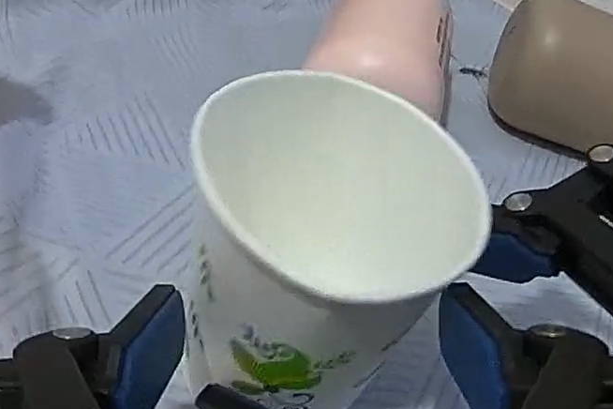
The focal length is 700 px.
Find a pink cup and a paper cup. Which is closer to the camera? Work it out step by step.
Pink cup: at (387, 33), depth ≈ 27.7 cm
Paper cup: at (345, 206), depth ≈ 17.6 cm
Depths: 17.6 < 27.7
Answer: paper cup
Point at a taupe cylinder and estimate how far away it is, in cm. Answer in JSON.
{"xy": [579, 80], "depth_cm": 32.8}
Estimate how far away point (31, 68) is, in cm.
28.3
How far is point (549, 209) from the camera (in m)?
0.163
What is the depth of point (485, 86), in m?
0.395
